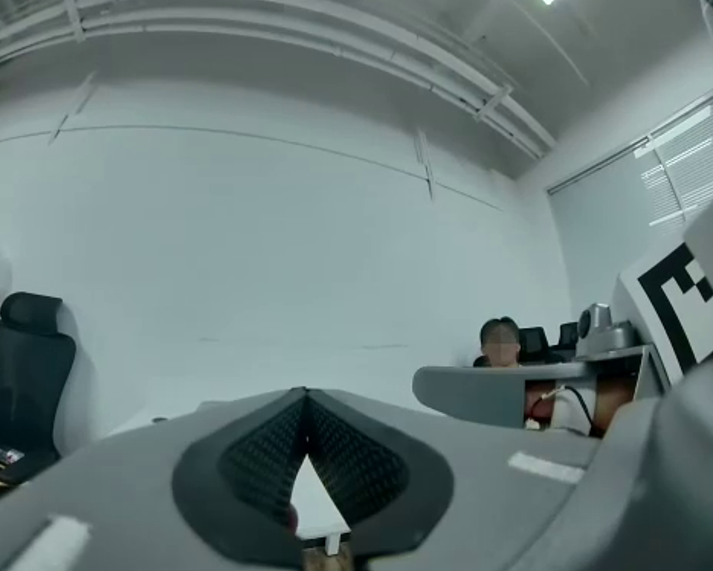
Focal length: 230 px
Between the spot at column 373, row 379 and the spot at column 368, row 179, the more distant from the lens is the spot at column 368, row 179.
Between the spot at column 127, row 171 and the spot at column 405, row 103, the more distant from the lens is the spot at column 405, row 103.
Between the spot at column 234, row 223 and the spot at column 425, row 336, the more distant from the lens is the spot at column 425, row 336.
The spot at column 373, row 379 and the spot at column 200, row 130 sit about 64.8 inches from each other.
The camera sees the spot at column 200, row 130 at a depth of 37.4 inches.
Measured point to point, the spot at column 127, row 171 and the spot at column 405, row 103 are 89.1 inches apart.
